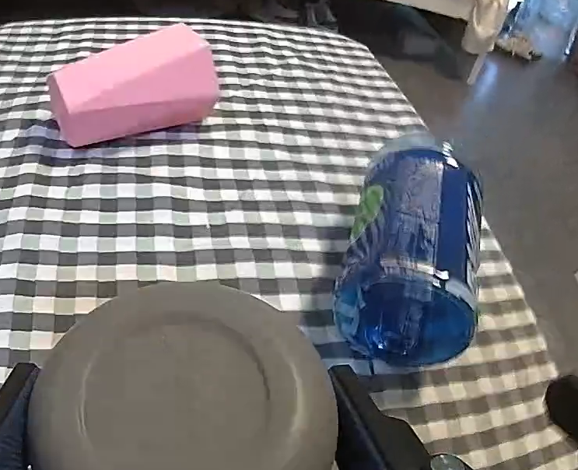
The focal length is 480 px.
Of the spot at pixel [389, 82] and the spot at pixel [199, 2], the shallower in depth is the spot at pixel [389, 82].
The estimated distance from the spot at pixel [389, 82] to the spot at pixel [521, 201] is 105 centimeters.
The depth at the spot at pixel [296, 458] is 8 centimeters.
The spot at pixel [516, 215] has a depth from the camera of 124 centimeters.
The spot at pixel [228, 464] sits 8 centimeters from the camera.
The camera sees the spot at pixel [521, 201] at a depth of 129 centimeters.
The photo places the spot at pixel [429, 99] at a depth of 153 centimeters.
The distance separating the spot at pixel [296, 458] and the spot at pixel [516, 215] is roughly 133 centimeters.
